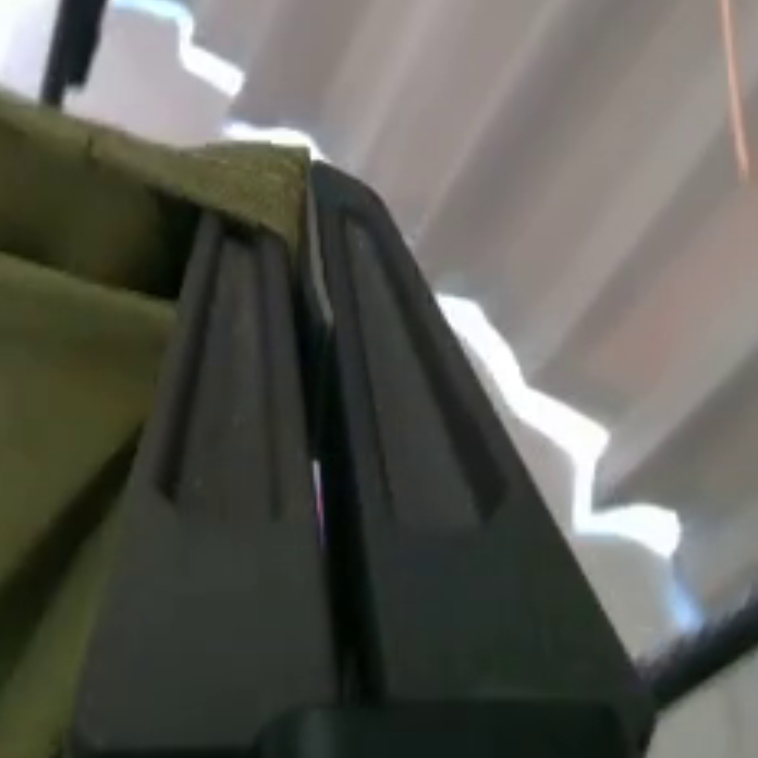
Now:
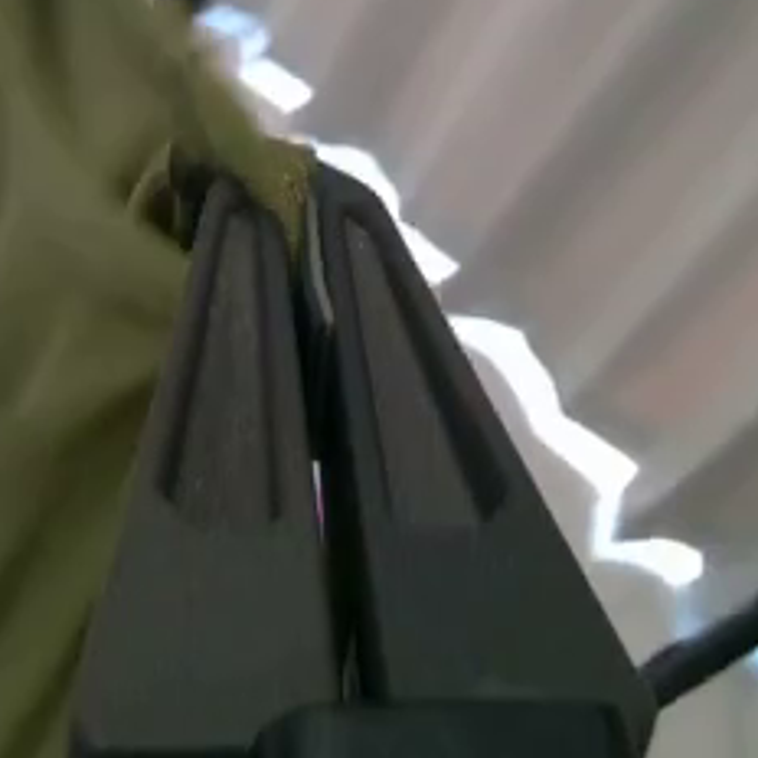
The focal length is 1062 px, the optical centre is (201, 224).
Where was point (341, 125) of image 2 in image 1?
[279, 110]
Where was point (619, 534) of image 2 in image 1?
[597, 503]
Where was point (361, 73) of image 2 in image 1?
[294, 55]
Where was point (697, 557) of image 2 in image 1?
[676, 519]
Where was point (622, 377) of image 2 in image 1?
[588, 344]
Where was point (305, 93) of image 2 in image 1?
[239, 78]
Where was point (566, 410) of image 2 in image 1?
[532, 380]
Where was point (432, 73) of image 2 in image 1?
[372, 45]
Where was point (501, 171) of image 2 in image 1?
[449, 142]
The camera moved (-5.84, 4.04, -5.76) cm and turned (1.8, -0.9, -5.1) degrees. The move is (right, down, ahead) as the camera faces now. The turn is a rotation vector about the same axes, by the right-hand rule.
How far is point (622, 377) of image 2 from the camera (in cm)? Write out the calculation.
In image 1: (588, 344)
Lens distortion: small
Without the rotation = (588, 344) rotated by (-1.8, 0.9, 5.1) degrees = (595, 414)
Disparity in y = 414 − 377 = 37 px
Pixels from centre = 414 − 224 = 190 px
Depth = (focal length × move down − pixels from centre × move ahead) ÷ disparity = (1062 × 4.04 − 190 × (-5.76)) ÷ 37 = (4290.48 − (-1094.4)) ÷ 37 = 5384.88 ÷ 37 = 145.5 cm
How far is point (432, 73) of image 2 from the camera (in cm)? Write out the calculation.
In image 1: (372, 45)
Lens distortion: small
Without the rotation = (372, 45) rotated by (-1.8, 0.9, 5.1) degrees = (402, 95)
Disparity in x = 402 − 432 = -30 px
Pixels from centre = 402 − 201 = 201 px
Depth = (focal length × move right − pixels from centre × move ahead) ÷ disparity = (1062 × (-5.84) − 201 × (-5.76)) ÷ (-30) = (-6202.08 − (-1157.76)) ÷ (-30) = -5044.32 ÷ (-30) = 168.1 cm
